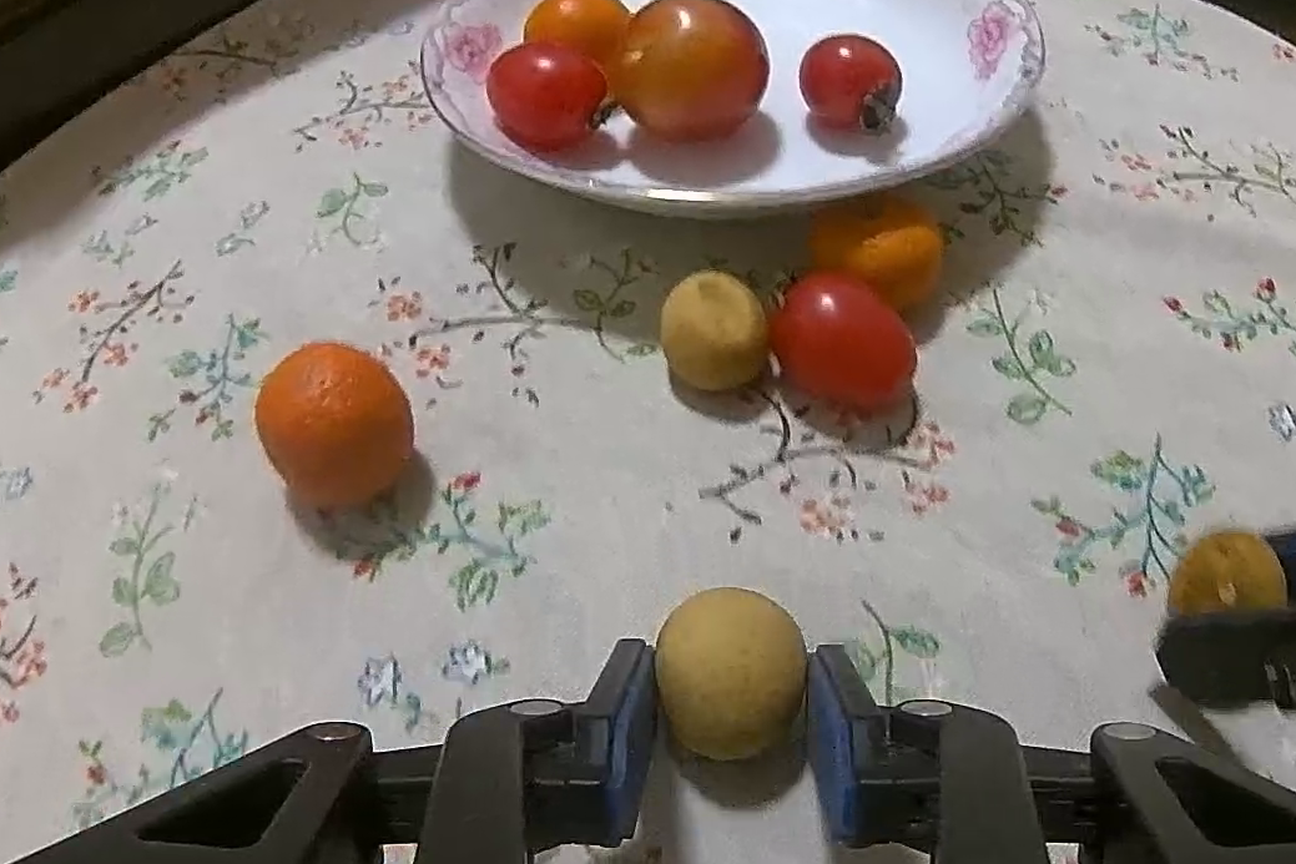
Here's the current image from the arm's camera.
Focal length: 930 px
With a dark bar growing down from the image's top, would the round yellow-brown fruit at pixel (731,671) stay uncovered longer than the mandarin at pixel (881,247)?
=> yes
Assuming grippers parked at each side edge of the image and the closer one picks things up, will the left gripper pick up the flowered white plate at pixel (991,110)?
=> no
